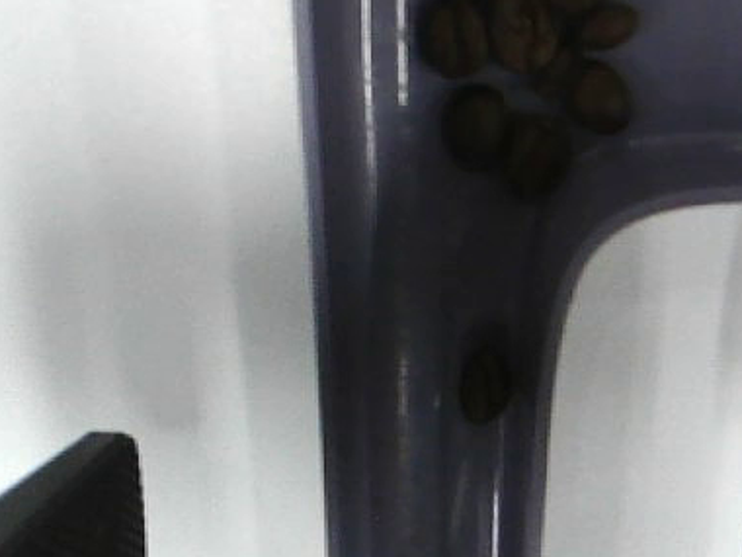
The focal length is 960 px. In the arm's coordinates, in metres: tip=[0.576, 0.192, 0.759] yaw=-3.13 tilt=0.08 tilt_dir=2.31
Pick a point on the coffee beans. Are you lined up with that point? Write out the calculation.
Coffee beans: at (528, 10)
Spot straight below the gripper: (432, 304)
Error right in the image: about 0.015 m
Error up in the image: about 0.051 m
Image right, in the arm's axes = (cos(yaw), sin(yaw)) = (cos(-3.13), sin(-3.13)) = (-1.000, -0.012)
Image up, in the arm's axes = (-sin(yaw), cos(yaw)) = (0.012, -1.000)
Move = error right * image right + error up * image up = 0.015 * (-1.000, -0.012) + 0.051 * (0.012, -1.000) = (-0.014, -0.051) m
Target = tip + move = (0.576, 0.192) + (-0.014, -0.051) = (0.562, 0.141) m
Distance to move = sqrt((-0.014)^2 + (-0.051)^2) = 0.053 m
Lined up (within 0.02 m)? 0.053 >= 0.02, so no
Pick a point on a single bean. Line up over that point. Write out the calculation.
Single bean: at (487, 382)
Spot straight below the gripper: (432, 304)
Error right in the image: about 0.010 m
Error up in the image: about -0.014 m
Image right, in the arm's axes = (cos(yaw), sin(yaw)) = (cos(-3.13), sin(-3.13)) = (-1.000, -0.012)
Image up, in the arm's axes = (-sin(yaw), cos(yaw)) = (0.012, -1.000)
Move = error right * image right + error up * image up = 0.010 * (-1.000, -0.012) + (-0.014) * (0.012, -1.000) = (-0.010, 0.014) m
Target = tip + move = (0.576, 0.192) + (-0.010, 0.014) = (0.566, 0.206) m
Distance to move = sqrt((-0.010)^2 + 0.014^2) = 0.017 m
Lined up before moving (within 0.02 m)? 0.017 < 0.02, so yes
